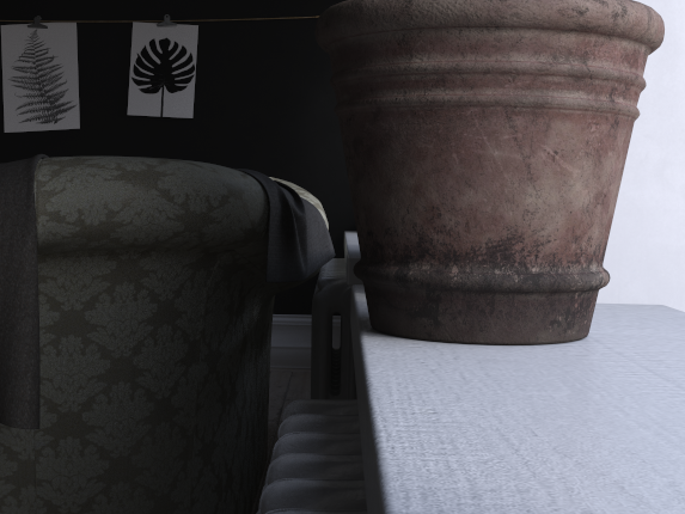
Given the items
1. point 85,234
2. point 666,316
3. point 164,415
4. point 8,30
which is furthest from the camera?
point 8,30

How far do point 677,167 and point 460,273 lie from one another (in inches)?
24.4

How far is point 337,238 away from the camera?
651cm

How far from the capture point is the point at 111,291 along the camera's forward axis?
8.03 feet

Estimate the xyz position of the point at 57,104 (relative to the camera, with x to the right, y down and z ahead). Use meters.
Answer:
(-1.75, -0.93, 6.45)

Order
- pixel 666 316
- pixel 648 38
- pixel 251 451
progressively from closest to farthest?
pixel 648 38 < pixel 666 316 < pixel 251 451

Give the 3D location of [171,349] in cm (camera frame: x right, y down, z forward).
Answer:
(-42, 22, 259)

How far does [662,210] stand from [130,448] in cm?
148

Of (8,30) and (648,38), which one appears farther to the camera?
(8,30)

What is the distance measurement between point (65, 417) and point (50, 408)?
4 centimetres

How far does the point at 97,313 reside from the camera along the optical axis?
8.02 ft

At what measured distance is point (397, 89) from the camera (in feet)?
3.39

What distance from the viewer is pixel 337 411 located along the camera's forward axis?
1.23 m

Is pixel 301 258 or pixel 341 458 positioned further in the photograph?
pixel 301 258

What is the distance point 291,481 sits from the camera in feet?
2.93

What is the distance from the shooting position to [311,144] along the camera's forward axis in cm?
647

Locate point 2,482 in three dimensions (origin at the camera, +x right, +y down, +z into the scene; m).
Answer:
(-0.78, 0.51, 2.44)

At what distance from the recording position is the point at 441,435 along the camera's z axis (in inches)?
25.6

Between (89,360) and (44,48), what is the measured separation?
4437mm

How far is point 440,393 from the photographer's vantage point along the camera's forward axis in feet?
2.59

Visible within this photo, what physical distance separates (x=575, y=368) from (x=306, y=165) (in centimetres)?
561

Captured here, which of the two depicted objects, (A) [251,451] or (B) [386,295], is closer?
(B) [386,295]

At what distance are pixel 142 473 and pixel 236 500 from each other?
59cm
